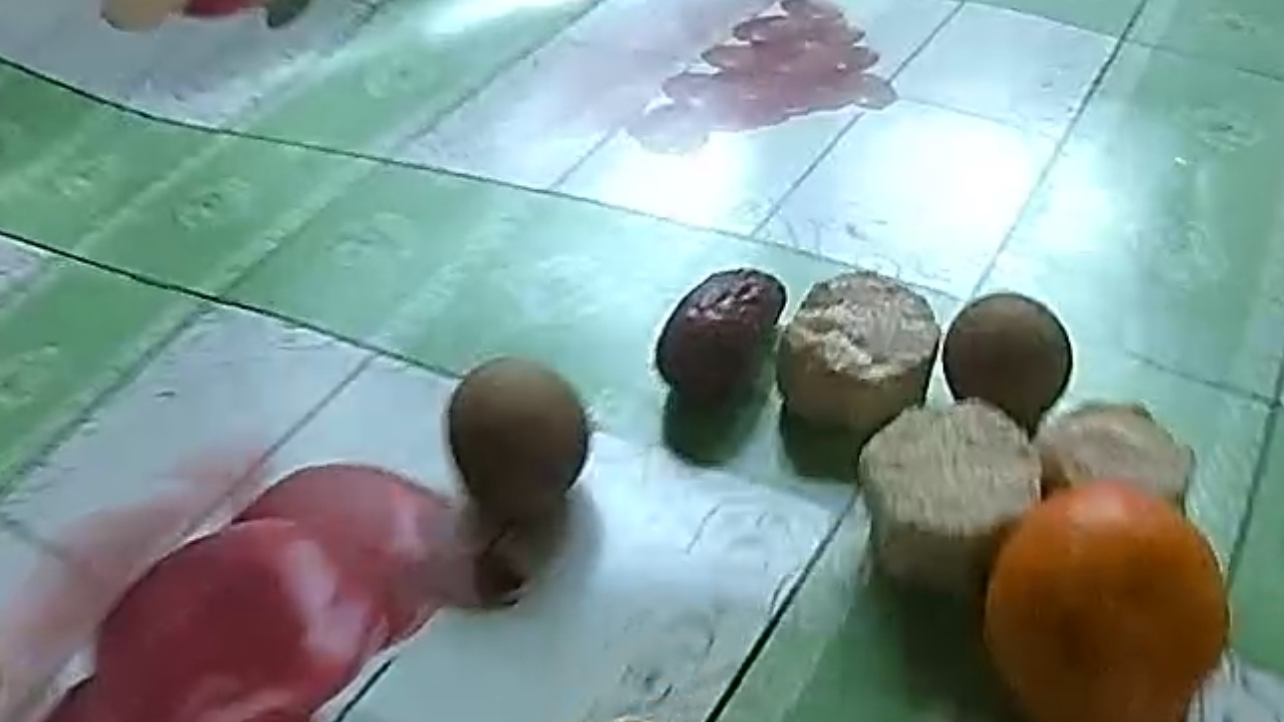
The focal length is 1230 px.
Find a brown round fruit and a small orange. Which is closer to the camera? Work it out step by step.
Brown round fruit: pixel (521, 431), depth ≈ 18.8 cm
Small orange: pixel (1107, 585), depth ≈ 14.4 cm
Comparison: 14.4 < 18.8
Closer: small orange
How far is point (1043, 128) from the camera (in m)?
0.266
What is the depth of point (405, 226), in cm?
26.4
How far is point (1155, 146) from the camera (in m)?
0.258
